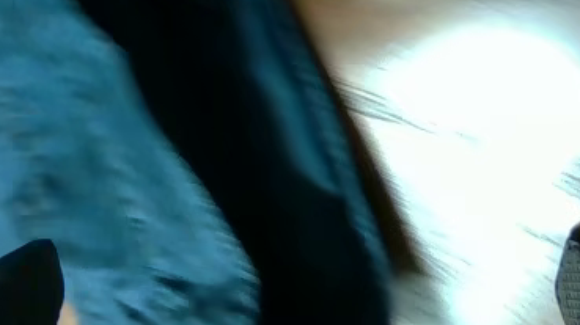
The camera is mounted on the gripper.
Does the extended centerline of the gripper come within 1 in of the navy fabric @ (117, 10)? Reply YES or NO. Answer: NO
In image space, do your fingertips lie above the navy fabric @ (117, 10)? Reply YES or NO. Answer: NO.
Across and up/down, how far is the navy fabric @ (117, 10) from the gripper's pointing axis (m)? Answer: It's 0.043 m to the left and 0.041 m up in the gripper's frame.
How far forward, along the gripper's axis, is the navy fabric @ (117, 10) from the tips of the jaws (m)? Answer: The navy fabric @ (117, 10) is 0.038 m ahead.
